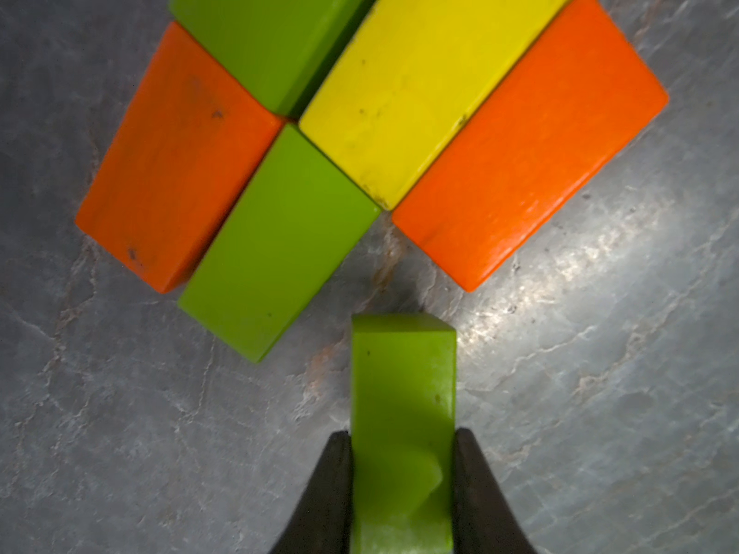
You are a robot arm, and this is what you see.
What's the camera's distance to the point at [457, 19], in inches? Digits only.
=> 2.4
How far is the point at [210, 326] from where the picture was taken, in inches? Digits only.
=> 3.8
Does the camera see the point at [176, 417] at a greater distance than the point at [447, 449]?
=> Yep
